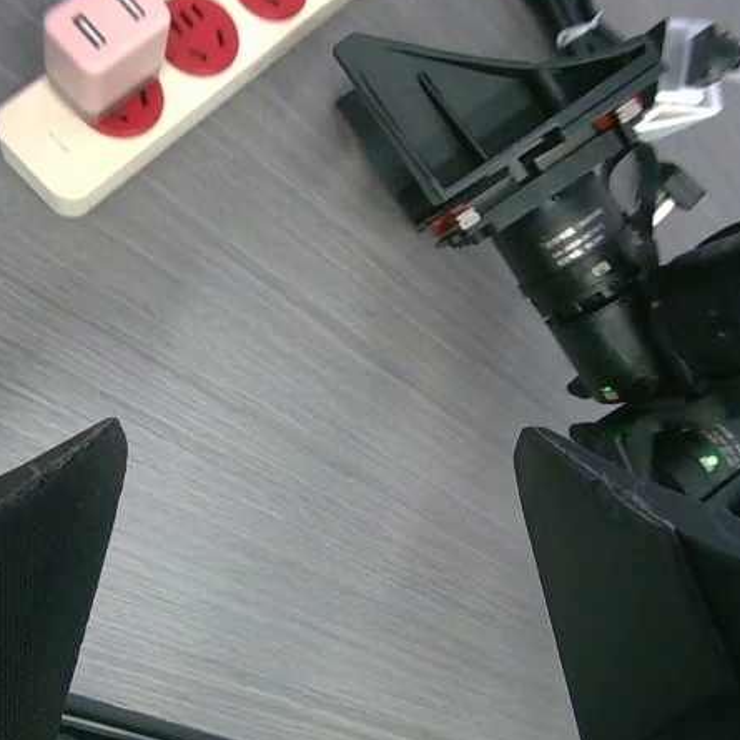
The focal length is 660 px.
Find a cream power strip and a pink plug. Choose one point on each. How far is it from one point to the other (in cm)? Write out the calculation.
Cream power strip: pixel (223, 50), depth ≈ 28.7 cm
Pink plug: pixel (107, 35), depth ≈ 22.4 cm
Gap in the image plane ≈ 3.8 cm
Depth gap = 28.7 - 22.4 = 6.3 cm
Distance = √(gap in the image plane² + depth gap²) = √(3.8² + 6.3²) = 7.4 cm
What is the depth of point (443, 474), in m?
0.421
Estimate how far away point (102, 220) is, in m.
0.302
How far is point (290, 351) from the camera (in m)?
0.357
